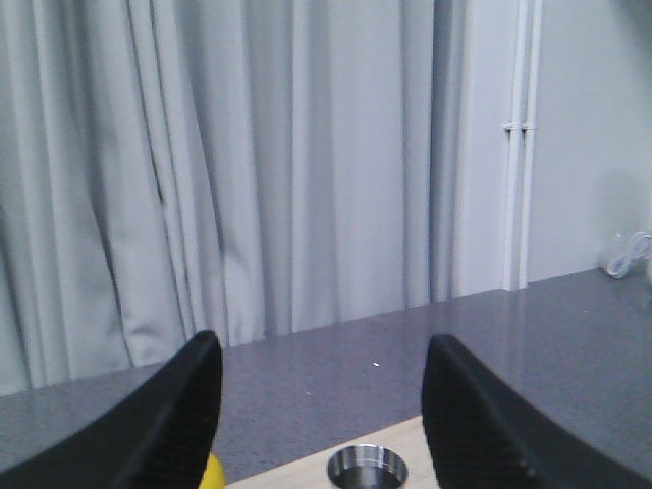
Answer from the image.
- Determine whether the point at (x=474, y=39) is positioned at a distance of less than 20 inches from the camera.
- Nope
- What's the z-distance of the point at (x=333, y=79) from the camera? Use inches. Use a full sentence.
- The point at (x=333, y=79) lies at roughly 32.6 inches from the camera.
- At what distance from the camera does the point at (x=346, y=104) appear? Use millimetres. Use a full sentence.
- The depth of the point at (x=346, y=104) is 848 millimetres.
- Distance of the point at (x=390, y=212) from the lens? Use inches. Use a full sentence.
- From the viewpoint of this photo, the point at (x=390, y=212) is 35.7 inches away.
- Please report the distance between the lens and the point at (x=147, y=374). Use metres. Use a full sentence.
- From where the picture was taken, the point at (x=147, y=374) is about 0.688 metres away.
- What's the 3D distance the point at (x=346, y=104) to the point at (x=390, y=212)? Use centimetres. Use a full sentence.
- The direct distance between the point at (x=346, y=104) and the point at (x=390, y=212) works out to 20.7 centimetres.
